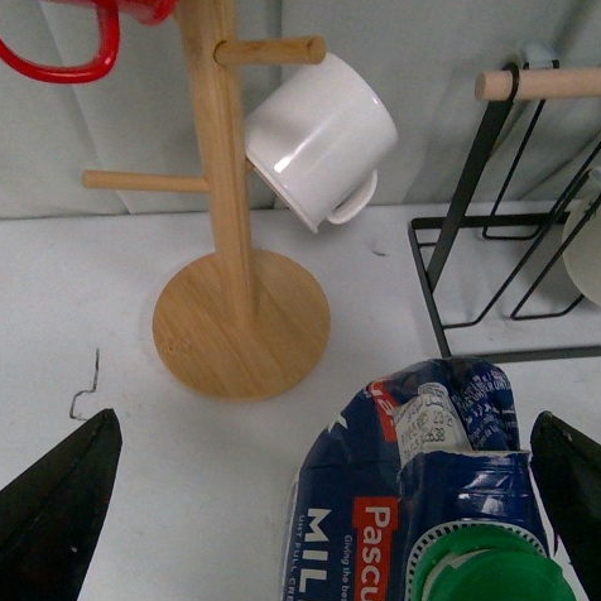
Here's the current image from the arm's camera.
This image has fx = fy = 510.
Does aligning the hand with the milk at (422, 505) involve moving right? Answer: Yep.
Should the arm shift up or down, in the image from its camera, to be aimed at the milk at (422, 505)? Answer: down
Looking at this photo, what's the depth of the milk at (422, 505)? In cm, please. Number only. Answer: 10.6
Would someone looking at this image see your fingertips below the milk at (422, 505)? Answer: Nope.
